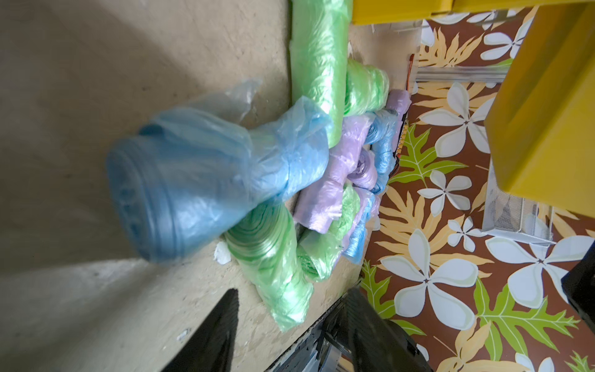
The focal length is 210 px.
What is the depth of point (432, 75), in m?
0.762
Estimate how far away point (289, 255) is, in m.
0.124
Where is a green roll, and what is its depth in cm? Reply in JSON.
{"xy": [321, 19], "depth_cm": 11.0}
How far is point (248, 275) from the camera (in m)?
0.122
